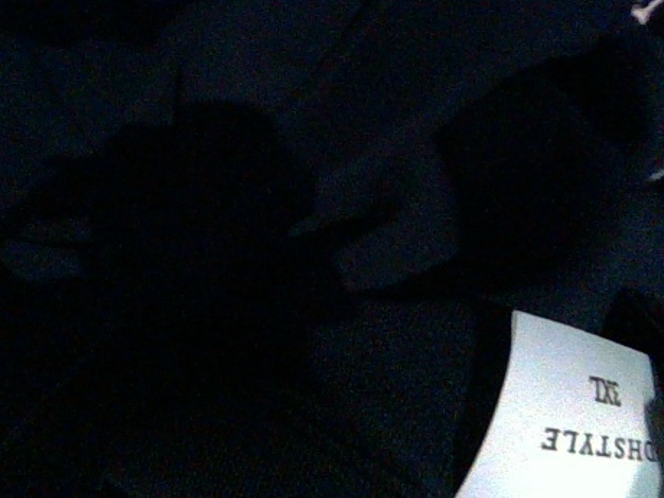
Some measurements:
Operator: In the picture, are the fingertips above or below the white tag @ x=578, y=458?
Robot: above
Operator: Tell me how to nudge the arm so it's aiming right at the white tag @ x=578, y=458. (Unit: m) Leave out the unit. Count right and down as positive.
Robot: (+0.025, +0.002)
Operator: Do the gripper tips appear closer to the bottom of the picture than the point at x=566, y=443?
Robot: no
